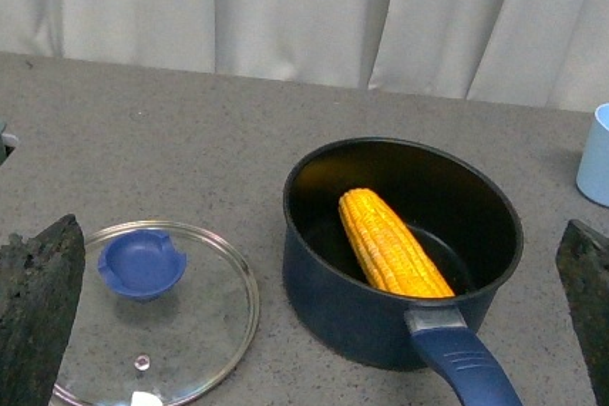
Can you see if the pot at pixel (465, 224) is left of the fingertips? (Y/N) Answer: N
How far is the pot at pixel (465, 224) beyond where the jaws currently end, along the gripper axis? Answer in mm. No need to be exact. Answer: About 279 millimeters.
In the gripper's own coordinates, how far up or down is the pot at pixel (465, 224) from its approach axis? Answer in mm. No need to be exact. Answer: 224 millimeters down.
